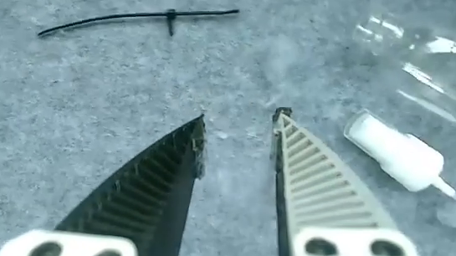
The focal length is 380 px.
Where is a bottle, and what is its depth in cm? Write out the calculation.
Pixel: (432, 65)
Edges: (410, 99), (445, 30)
Span in the image = sqrt((445 - 410)^2 + (99 - 30)^2) = 77 px
Physical span ≈ 3.6 cm
Depth = focal length * physical span / span in the image = 380 * 3.6 / 77 = 17.8 cm
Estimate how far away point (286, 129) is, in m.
0.126
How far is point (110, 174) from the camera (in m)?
0.217
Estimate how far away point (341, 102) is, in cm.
18.9
